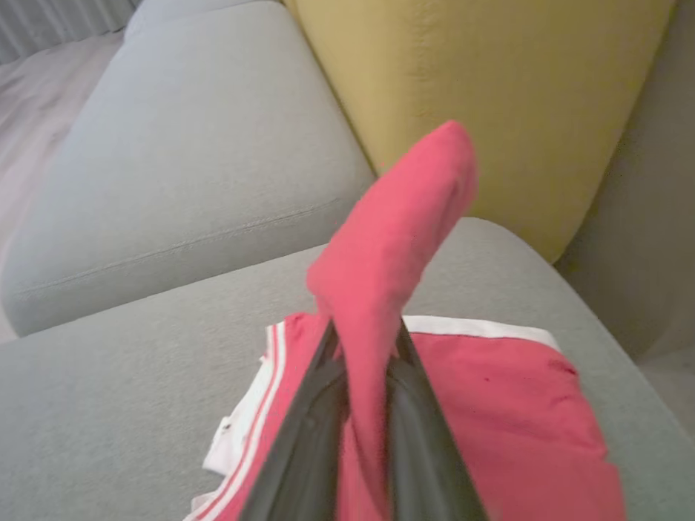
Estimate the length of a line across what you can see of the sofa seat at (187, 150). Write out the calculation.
Real span ~ 50.7 cm
Opposite edges: (38, 196), (337, 105)
Span in pixels = sqrt((337 - 38)**2 + (196 - 105)**2) = 313 px
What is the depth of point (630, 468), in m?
0.209
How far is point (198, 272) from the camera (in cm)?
48.1
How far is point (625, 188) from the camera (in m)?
0.504
